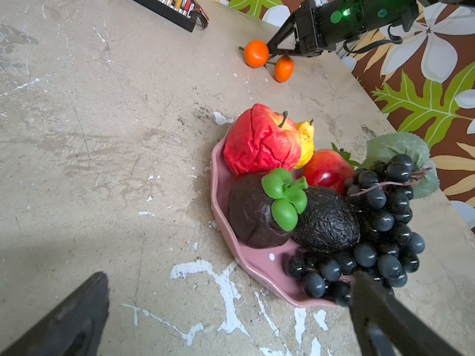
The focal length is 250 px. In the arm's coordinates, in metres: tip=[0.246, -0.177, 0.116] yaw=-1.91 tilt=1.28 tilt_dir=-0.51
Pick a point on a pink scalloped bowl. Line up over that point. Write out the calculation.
Pink scalloped bowl: pixel (262, 261)
Spot straight below the gripper: (152, 335)
Offset right in the picture ~ 0.084 m
Offset up in the picture ~ 0.055 m
Picture right, in the arm's axes = (cos(yaw), sin(yaw)) = (cos(-1.91), sin(-1.91)) = (-0.333, -0.943)
Picture up, in the arm's axes = (-sin(yaw), cos(yaw)) = (0.943, -0.333)
Move = offset right * picture right + offset up * picture up = 0.084 * (-0.333, -0.943) + 0.055 * (0.943, -0.333) = (0.024, -0.098) m
Target = tip + move = (0.246, -0.177) + (0.024, -0.098) = (0.270, -0.275) m
Distance to move = sqrt(0.024**2 + (-0.098)**2) = 0.101 m
Lined up before moving (within 0.02 m)? 0.101 >= 0.02, so no
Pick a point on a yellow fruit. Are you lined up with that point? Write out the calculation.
Yellow fruit: pixel (309, 146)
Spot straight below the gripper: (152, 335)
Offset right in the picture ~ 0.128 m
Offset up in the picture ~ 0.168 m
Picture right, in the arm's axes = (cos(yaw), sin(yaw)) = (cos(-1.91), sin(-1.91)) = (-0.333, -0.943)
Picture up, in the arm's axes = (-sin(yaw), cos(yaw)) = (0.943, -0.333)
Move = offset right * picture right + offset up * picture up = 0.128 * (-0.333, -0.943) + 0.168 * (0.943, -0.333) = (0.116, -0.177) m
Target = tip + move = (0.246, -0.177) + (0.116, -0.177) = (0.362, -0.354) m
Distance to move = sqrt(0.116**2 + (-0.177)**2) = 0.212 m
Lined up (within 0.02 m)? 0.212 >= 0.02, so no
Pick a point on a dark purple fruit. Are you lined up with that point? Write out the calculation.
Dark purple fruit: pixel (314, 283)
Spot straight below the gripper: (152, 335)
Offset right in the picture ~ 0.122 m
Offset up in the picture ~ 0.039 m
Picture right, in the arm's axes = (cos(yaw), sin(yaw)) = (cos(-1.91), sin(-1.91)) = (-0.333, -0.943)
Picture up, in the arm's axes = (-sin(yaw), cos(yaw)) = (0.943, -0.333)
Move = offset right * picture right + offset up * picture up = 0.122 * (-0.333, -0.943) + 0.039 * (0.943, -0.333) = (-0.004, -0.128) m
Target = tip + move = (0.246, -0.177) + (-0.004, -0.128) = (0.242, -0.305) m
Distance to move = sqrt((-0.004)**2 + (-0.128)**2) = 0.128 m
Lined up (within 0.02 m)? 0.128 >= 0.02, so no
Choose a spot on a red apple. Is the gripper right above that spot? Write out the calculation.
Red apple: pixel (262, 147)
Spot straight below the gripper: (152, 335)
Offset right in the picture ~ 0.055 m
Offset up in the picture ~ 0.127 m
Picture right, in the arm's axes = (cos(yaw), sin(yaw)) = (cos(-1.91), sin(-1.91)) = (-0.333, -0.943)
Picture up, in the arm's axes = (-sin(yaw), cos(yaw)) = (0.943, -0.333)
Move = offset right * picture right + offset up * picture up = 0.055 * (-0.333, -0.943) + 0.127 * (0.943, -0.333) = (0.101, -0.094) m
Target = tip + move = (0.246, -0.177) + (0.101, -0.094) = (0.347, -0.271) m
Distance to move = sqrt(0.101**2 + (-0.094)**2) = 0.138 m
Lined up (within 0.02 m)? 0.138 >= 0.02, so no
